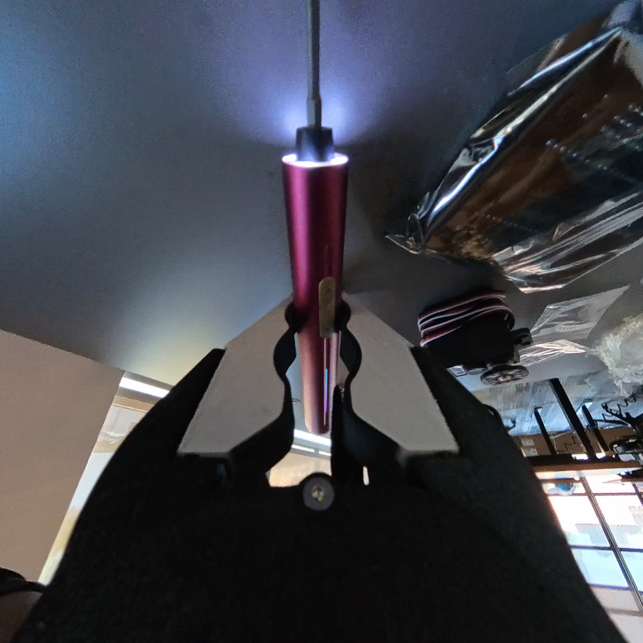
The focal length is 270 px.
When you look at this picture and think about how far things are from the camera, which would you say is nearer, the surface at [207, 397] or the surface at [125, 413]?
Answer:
the surface at [207, 397]
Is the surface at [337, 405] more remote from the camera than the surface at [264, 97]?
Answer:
yes
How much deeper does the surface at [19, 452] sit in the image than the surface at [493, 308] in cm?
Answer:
72.9 cm
